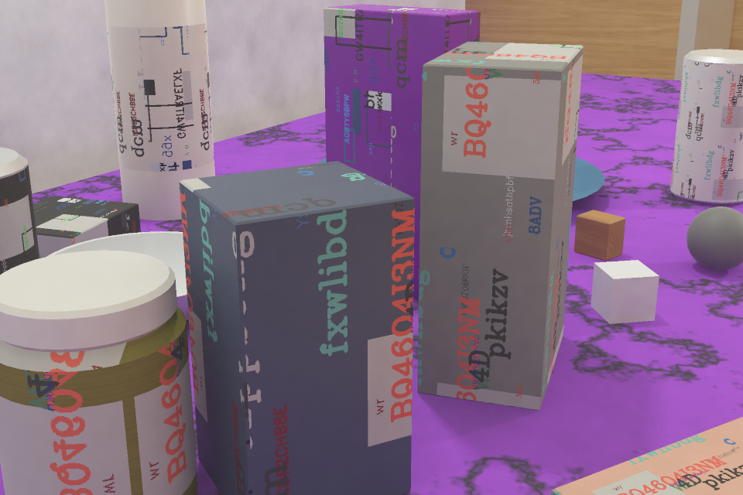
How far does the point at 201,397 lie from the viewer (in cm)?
38.6

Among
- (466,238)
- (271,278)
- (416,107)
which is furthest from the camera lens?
(416,107)

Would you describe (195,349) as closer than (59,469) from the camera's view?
No

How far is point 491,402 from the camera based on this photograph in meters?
0.455

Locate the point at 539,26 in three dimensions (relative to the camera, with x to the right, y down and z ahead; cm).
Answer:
(59.4, -78.4, 332.0)

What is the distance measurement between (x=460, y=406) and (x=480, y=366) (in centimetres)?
2.2

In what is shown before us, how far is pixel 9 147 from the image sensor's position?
0.855 meters

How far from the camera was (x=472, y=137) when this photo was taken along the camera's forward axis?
417 mm

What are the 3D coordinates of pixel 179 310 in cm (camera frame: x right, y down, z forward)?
(-7.4, 2.4, 36.1)

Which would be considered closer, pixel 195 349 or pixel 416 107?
pixel 195 349

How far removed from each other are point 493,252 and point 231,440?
150 millimetres

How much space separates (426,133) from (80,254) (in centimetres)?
15.9

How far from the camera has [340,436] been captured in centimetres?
35.8

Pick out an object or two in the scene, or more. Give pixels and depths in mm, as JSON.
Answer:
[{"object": "box", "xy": [495, 218], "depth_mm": 425}]

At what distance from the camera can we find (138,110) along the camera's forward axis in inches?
28.21

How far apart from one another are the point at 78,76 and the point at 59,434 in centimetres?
65.5

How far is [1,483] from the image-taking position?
391 mm

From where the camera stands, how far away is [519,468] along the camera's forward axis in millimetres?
401
